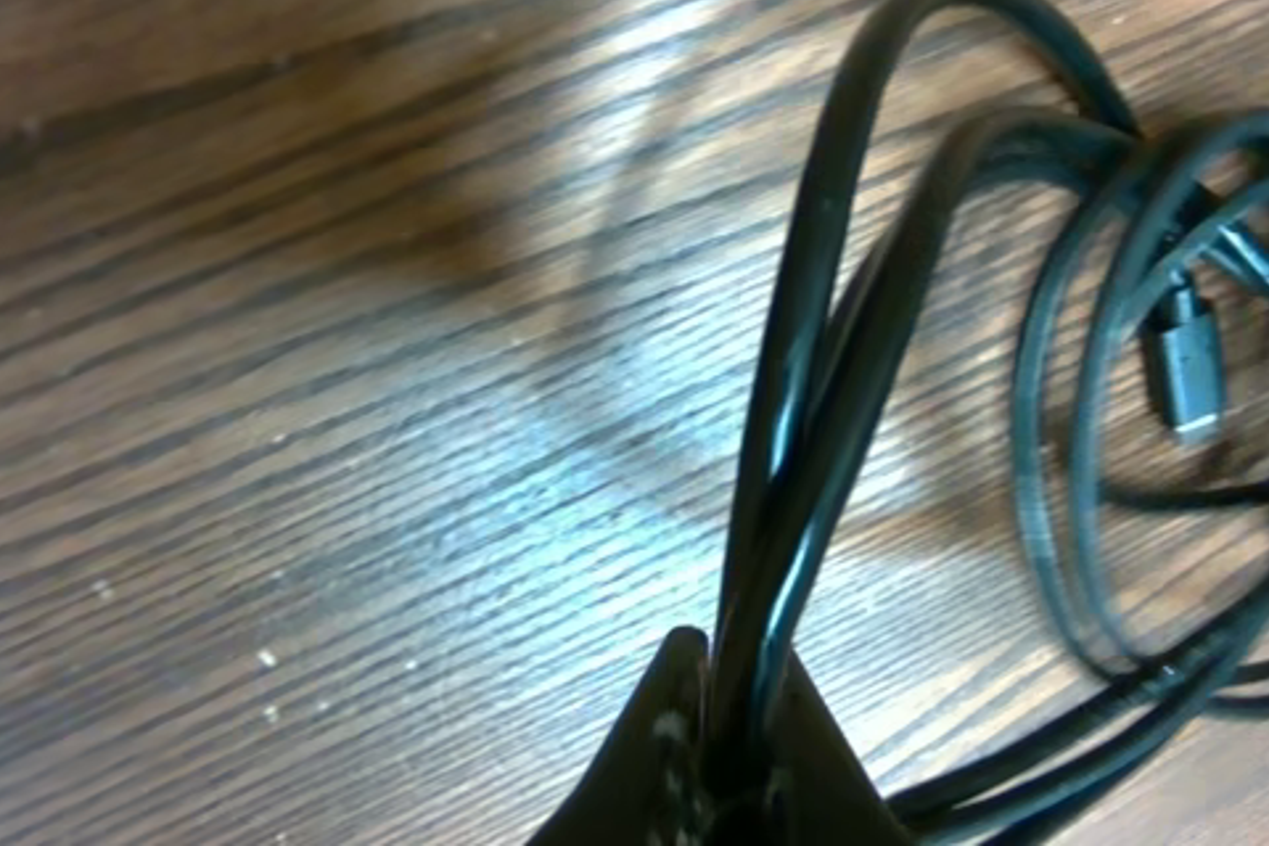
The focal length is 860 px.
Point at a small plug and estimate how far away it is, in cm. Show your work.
Position in the image: (1177, 331)
Edge pixels: (1146, 367), (1220, 357)
Apparent span = sqrt((1220 - 1146)**2 + (367 - 357)**2) = 75 px
Actual span ~ 1.3 cm
Distance = focal length * actual span / apparent span = 860 * 1.3 / 75 = 14.9 cm
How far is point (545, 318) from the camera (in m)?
0.112
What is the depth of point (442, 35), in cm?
9.3
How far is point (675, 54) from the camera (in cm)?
10.2
